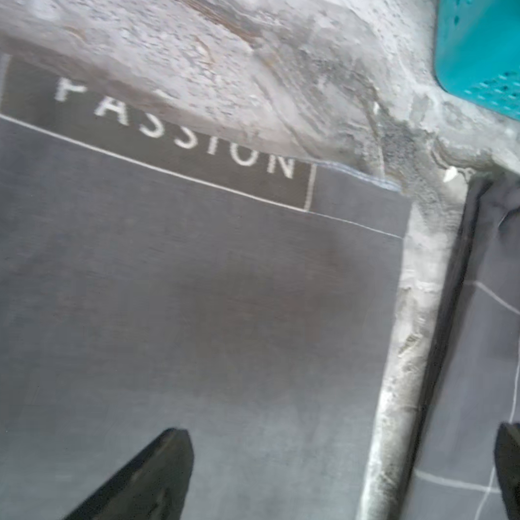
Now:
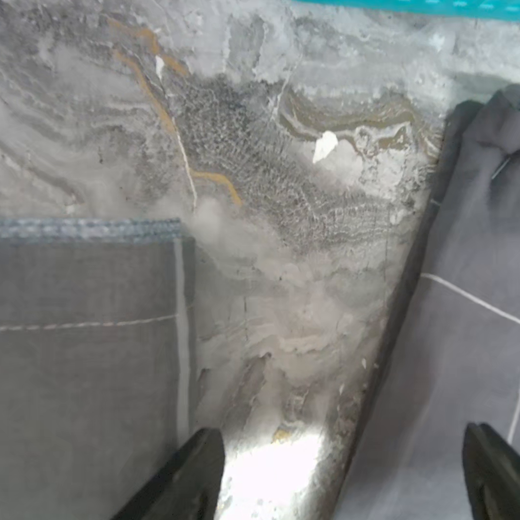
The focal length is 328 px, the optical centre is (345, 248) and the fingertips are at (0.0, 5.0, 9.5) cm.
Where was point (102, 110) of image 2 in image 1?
[345, 124]
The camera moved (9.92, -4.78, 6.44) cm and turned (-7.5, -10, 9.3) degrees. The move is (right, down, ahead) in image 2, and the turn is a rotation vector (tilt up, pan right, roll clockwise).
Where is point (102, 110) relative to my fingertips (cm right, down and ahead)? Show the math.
Match in image 1: (345, 124)
Lens distortion: small
Without the rotation = (345, 124) rotated by (7.5, 10, -9.3) degrees = (379, 68)
Shift in x = 379 - 102 = 277 px
Pixels from centre = 379 - 345 = 34 px
Depth = (focal length × move right - pixels from centre × move ahead) / shift = (328 × 9.92 - 34 × 6.44) / 277 = (3253.76 - 218.96) / 277 = 3034.8 / 277 = 11.0 cm
Right of the camera ≈ -8.2 cm
Down from the camera ≈ -4.3 cm
From the fingertips = (right, down, depth) - fingertips = (-8.2, -4.3, 11.0) - (0.0, 5.0, 9.5) = (-8.2, -9.3, 1.5) cm
Between the fingers? no
